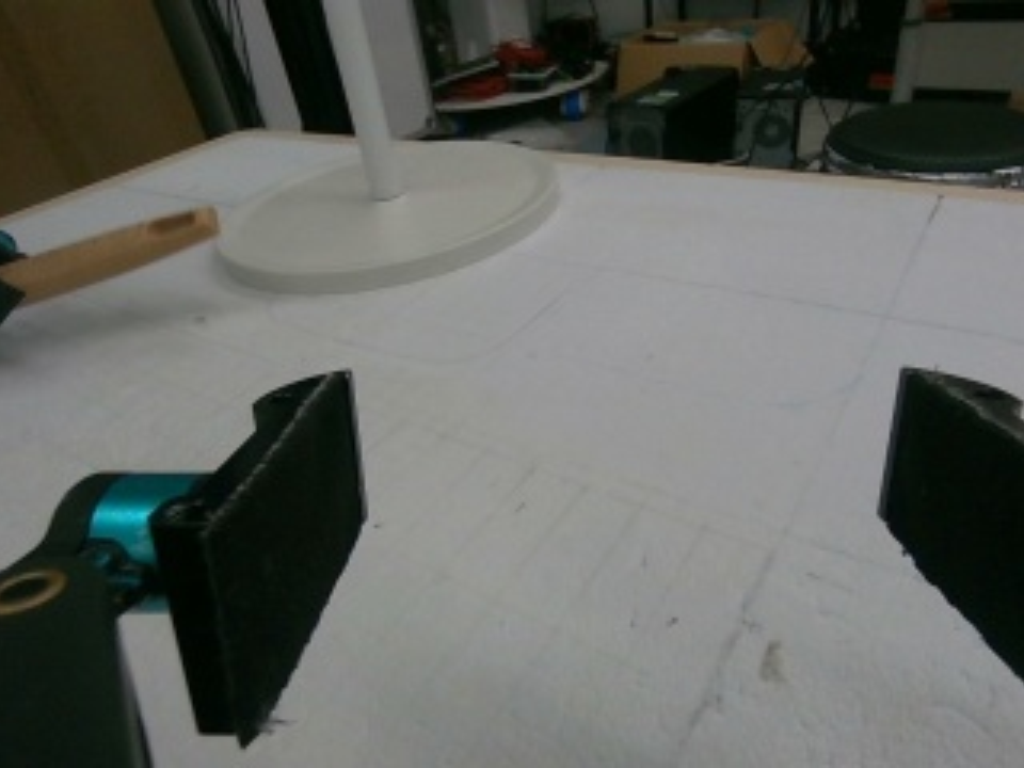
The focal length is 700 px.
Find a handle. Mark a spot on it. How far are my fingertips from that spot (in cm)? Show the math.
Where the fingertips would meet: at (603, 437), depth ≈ 11.2 cm
Handle: at (113, 254), depth ≈ 32.6 cm
Ahead = object depth - fingertip depth = 32.6 - 11.2 = 21.4 cm
Right of the fingertips ≈ -21.4 cm
Down from the fingertips ≈ -7.0 cm
Total distance = √(ahead² + right² + down²) = √(21.4² + (-21.4)² + (-7.0)²) = 31.1 cm
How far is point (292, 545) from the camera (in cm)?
7.8
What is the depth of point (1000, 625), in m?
0.08
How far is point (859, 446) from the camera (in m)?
0.21
